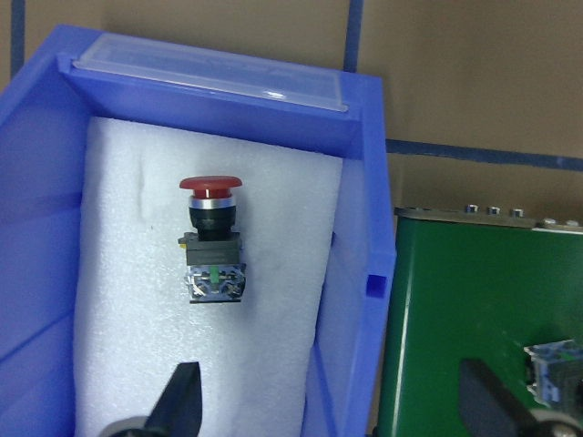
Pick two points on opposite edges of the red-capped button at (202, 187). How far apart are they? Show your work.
Physical size ≈ 3.4 cm
Edge pixels: (182, 188), (239, 186)
Size in the image = √((239 − 182)² + (188 − 186)²) = 57 px
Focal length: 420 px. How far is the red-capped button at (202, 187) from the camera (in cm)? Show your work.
Depth = focal length × physical size ÷ size in the image = 420 × 3.4 ÷ 57 = 25.1 cm
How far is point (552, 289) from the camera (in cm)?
26.0
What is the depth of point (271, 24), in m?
0.304
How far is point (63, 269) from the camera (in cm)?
27.6
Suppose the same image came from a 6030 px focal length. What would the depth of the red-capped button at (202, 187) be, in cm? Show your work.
Depth = focal length × physical size ÷ size in the image = 6030 × 3.4 ÷ 57 = 359.7 cm
